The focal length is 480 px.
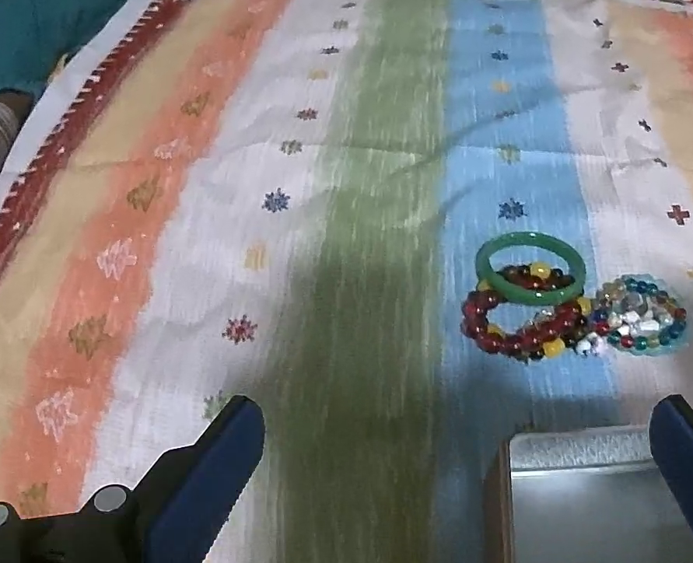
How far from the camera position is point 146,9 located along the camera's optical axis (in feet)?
2.09

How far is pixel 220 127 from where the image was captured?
17.33 inches

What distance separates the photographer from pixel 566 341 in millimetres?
280

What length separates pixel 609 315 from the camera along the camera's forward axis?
28.3cm

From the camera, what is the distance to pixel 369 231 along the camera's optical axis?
34.9 cm

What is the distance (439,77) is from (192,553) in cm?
46.9

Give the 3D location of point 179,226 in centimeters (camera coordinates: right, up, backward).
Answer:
(-13.8, 4.3, -37.2)

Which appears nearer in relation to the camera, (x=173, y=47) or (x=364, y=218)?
(x=364, y=218)

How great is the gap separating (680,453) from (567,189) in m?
0.31

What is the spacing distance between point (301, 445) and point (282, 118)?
30.3 centimetres

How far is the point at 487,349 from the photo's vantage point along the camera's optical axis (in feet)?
0.94

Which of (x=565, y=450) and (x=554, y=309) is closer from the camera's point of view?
(x=565, y=450)

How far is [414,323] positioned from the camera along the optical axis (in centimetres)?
30.2

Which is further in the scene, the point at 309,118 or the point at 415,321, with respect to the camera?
the point at 309,118

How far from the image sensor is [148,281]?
1.135 feet

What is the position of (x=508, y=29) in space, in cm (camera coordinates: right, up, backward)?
(18.2, 30.7, -49.7)

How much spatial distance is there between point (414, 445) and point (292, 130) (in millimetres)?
297

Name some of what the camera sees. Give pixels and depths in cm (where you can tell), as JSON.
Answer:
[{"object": "blue-green bead bracelet", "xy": [645, 319]}, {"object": "striped cloth", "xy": [152, 238], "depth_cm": 37.0}, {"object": "green bangle", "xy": [529, 265]}]
